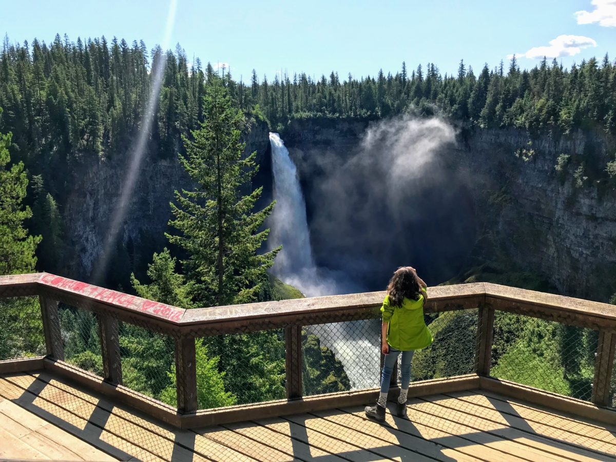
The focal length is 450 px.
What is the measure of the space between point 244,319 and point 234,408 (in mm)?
987

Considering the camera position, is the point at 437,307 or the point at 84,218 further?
the point at 84,218

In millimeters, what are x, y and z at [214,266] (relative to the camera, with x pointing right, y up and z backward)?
(-3915, -1491, -19000)

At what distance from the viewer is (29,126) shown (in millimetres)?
61375

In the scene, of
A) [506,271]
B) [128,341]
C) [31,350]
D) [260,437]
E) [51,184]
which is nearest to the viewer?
[260,437]

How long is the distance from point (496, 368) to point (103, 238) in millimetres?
52481

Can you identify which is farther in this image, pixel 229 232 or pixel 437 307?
pixel 229 232

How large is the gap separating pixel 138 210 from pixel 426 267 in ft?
159

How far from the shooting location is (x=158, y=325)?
477 centimetres

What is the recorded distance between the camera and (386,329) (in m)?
4.88

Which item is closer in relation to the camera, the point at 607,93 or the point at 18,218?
the point at 18,218

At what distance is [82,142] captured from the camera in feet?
198

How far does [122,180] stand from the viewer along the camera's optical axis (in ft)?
211

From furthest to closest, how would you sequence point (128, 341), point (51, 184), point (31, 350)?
point (51, 184) > point (128, 341) > point (31, 350)

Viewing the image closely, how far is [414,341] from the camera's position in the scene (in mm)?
4949

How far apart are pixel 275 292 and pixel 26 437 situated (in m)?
51.4

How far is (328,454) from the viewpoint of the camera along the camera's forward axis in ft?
14.2

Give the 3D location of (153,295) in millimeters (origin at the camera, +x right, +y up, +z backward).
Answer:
(-7098, -2988, -20922)

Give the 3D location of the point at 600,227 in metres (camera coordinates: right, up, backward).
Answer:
(35.10, 0.46, -54.50)

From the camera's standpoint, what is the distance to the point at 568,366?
21266 mm

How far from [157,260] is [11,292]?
52.9ft

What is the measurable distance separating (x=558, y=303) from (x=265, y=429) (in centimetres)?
343

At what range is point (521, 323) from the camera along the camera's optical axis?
3162cm
